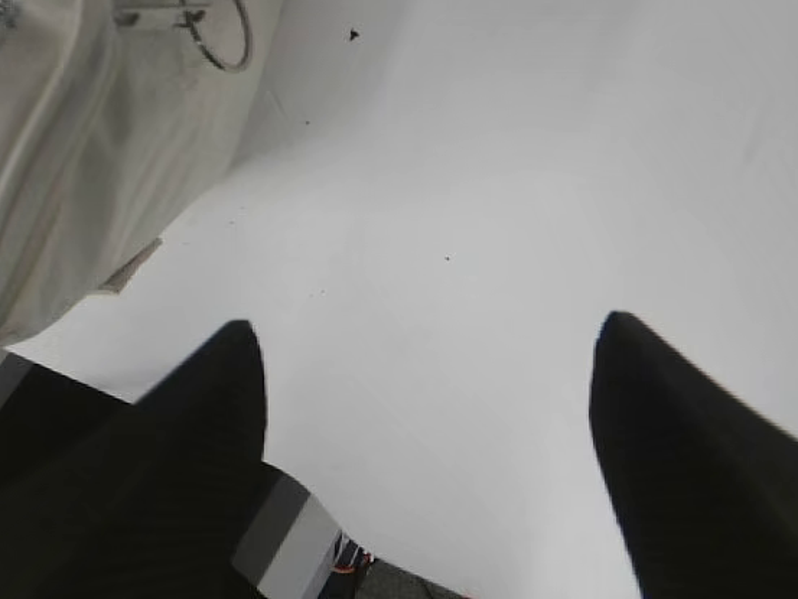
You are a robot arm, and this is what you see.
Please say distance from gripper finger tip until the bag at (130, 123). 4.0 inches.
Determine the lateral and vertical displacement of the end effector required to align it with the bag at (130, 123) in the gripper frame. Left 2.8 inches; up 1.0 inches.
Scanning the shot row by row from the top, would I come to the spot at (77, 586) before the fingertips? No.
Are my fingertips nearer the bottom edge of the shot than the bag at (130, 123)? Yes.
